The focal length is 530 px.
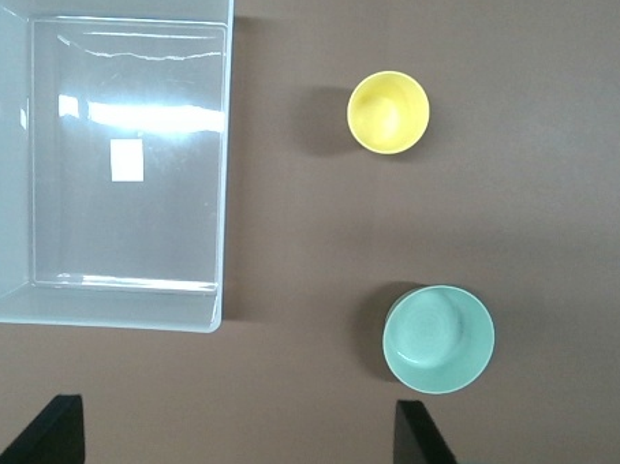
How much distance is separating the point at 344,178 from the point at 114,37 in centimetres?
29.2

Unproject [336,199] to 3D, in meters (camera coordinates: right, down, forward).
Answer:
(0.029, -0.036, 0.591)

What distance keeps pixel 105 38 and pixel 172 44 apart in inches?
2.85

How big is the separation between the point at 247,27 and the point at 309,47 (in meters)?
0.069

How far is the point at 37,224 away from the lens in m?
0.571

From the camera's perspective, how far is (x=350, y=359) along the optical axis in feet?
2.017

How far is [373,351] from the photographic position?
24.22 inches

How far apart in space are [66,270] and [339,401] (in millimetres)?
348

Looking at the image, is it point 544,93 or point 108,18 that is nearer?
point 108,18

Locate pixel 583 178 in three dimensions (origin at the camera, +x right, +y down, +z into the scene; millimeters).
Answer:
(302, -60, 605)

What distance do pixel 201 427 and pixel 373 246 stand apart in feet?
0.958

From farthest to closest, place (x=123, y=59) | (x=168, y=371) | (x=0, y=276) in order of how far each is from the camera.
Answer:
(x=168, y=371) > (x=123, y=59) > (x=0, y=276)

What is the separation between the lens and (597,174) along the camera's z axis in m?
0.605

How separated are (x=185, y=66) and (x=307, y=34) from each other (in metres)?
0.136

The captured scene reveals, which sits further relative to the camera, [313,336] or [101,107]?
[313,336]

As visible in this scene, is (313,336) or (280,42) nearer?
(280,42)

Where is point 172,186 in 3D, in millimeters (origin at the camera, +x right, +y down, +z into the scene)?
(-152, -51, 576)

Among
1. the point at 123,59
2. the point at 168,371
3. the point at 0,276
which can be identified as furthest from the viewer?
the point at 168,371

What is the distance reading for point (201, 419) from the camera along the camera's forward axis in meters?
0.612

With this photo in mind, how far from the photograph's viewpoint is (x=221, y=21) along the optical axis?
0.555 meters

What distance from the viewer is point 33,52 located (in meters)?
0.549

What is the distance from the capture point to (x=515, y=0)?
1.891ft

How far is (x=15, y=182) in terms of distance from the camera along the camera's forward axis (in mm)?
543
